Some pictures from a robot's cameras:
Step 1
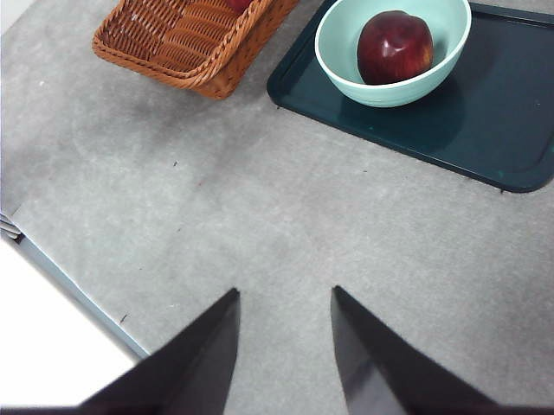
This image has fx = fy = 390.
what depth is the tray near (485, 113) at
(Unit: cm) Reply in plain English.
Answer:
The picture puts the tray near (485, 113) at a depth of 31.5 cm.
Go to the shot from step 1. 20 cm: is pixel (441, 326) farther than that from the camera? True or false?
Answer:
True.
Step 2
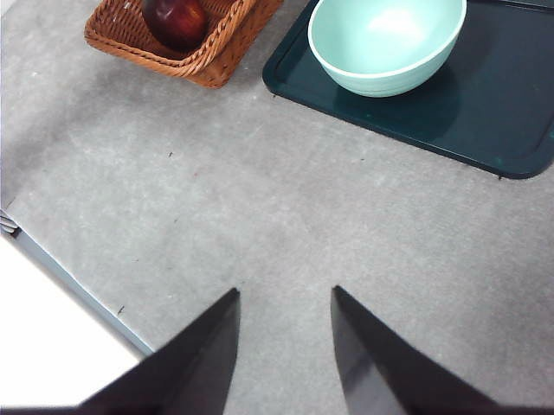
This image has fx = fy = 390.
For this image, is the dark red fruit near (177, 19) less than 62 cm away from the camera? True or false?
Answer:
True.
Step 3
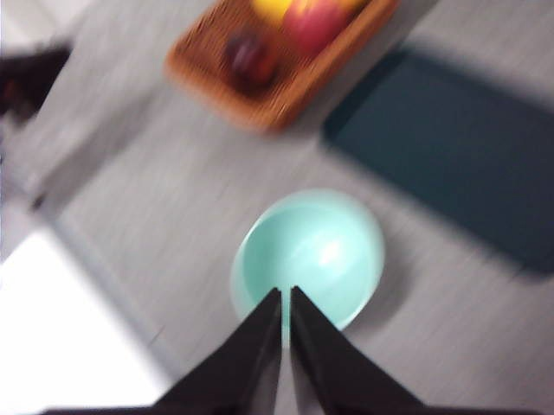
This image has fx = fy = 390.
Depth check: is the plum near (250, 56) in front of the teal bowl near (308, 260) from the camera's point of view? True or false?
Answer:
False.
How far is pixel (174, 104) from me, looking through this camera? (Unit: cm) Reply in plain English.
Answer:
The range from the camera to pixel (174, 104) is 53.0 cm.
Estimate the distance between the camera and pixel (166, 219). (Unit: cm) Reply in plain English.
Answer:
The distance from the camera to pixel (166, 219) is 44.6 cm.
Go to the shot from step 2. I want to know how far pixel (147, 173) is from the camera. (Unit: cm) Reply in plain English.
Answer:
The depth of pixel (147, 173) is 40.4 cm.
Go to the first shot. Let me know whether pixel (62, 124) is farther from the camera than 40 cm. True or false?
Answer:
True.
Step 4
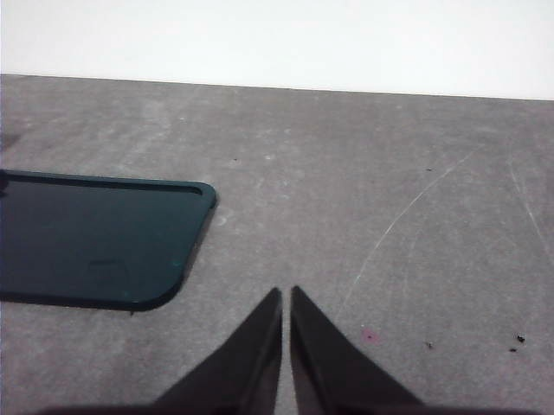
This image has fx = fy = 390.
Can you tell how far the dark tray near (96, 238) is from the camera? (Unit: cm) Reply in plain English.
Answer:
By my estimate, the dark tray near (96, 238) is 32.3 cm from the camera.
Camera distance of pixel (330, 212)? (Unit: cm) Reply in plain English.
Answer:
In this image, the depth of pixel (330, 212) is roughly 37.1 cm.
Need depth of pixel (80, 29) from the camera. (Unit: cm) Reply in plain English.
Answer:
The estimated depth of pixel (80, 29) from the camera is 66.1 cm.
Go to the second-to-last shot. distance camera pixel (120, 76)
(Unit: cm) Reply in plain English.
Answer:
From where the picture was taken, pixel (120, 76) is about 58.9 cm away.
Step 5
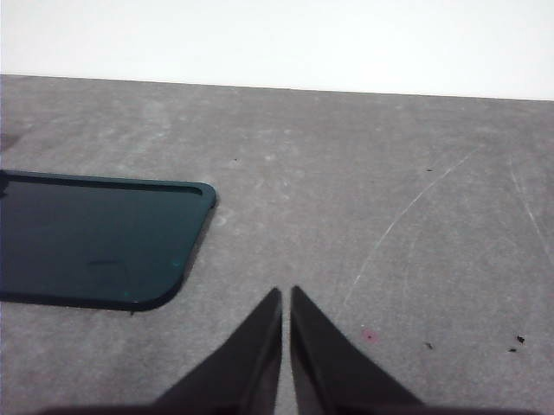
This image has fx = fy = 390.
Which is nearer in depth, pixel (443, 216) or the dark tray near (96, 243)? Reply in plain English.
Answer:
Looking at pixel (443, 216) and the dark tray near (96, 243), what sits nearer the lens is the dark tray near (96, 243).
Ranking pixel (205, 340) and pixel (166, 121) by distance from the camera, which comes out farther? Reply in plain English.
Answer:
Of the pair pixel (205, 340) and pixel (166, 121), the one farther out is pixel (166, 121).
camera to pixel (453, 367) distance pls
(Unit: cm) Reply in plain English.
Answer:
Along the camera's viewing axis, pixel (453, 367) is 23.5 cm out.
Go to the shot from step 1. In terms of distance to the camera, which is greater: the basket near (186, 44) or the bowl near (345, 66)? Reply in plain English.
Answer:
From the camera's viewpoint, the farther of the basket near (186, 44) and the bowl near (345, 66) is the basket.
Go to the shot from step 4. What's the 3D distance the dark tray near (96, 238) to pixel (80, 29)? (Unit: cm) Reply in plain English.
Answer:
The dark tray near (96, 238) and pixel (80, 29) sit about 50.7 cm from each other.
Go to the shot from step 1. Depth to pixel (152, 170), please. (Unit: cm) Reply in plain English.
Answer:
Seen from the camera, pixel (152, 170) lies at a depth of 41.5 cm.
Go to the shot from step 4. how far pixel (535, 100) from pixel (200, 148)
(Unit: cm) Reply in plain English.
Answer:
The estimated distance from pixel (200, 148) to pixel (535, 100) is 57.9 cm.
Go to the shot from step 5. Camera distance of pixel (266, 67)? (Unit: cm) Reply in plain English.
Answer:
Seen from the camera, pixel (266, 67) lies at a depth of 67.0 cm.
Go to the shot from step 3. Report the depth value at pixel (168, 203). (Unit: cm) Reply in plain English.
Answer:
Along the camera's viewing axis, pixel (168, 203) is 45.6 cm out.
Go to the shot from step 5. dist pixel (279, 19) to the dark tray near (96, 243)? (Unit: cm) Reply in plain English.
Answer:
Between pixel (279, 19) and the dark tray near (96, 243), the distance is 47.8 cm.
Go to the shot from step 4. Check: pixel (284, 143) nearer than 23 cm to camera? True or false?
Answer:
False.
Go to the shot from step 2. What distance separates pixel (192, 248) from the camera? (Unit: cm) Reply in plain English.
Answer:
The estimated depth of pixel (192, 248) from the camera is 35.0 cm.
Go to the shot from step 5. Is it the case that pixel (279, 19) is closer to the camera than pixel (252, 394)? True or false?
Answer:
False.
